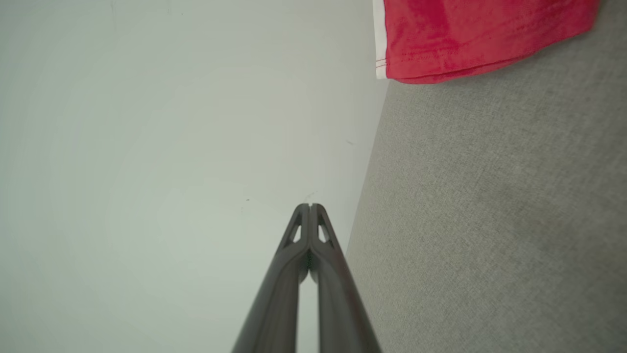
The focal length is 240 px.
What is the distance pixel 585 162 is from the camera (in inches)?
4.33

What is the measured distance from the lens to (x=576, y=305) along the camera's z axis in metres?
0.108

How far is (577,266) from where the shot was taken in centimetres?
10.9
